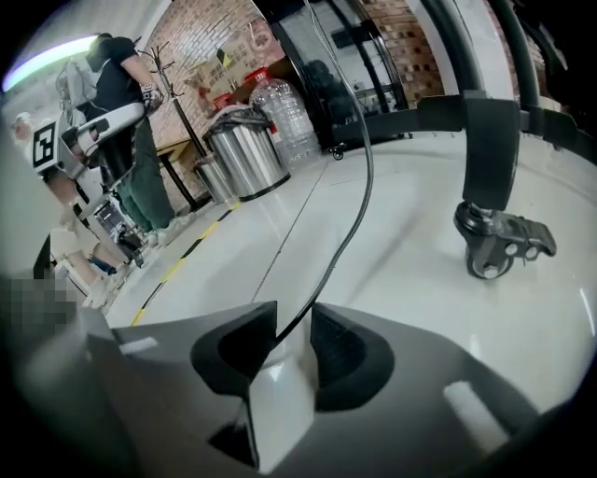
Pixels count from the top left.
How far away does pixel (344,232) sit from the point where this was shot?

~17.8 cm

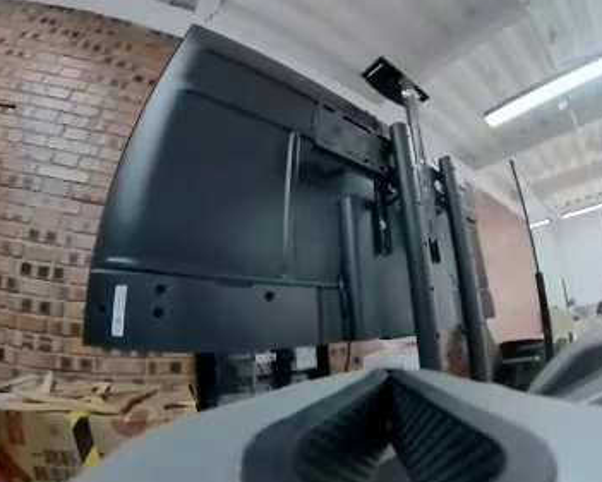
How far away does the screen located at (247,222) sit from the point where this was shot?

~42.6 cm

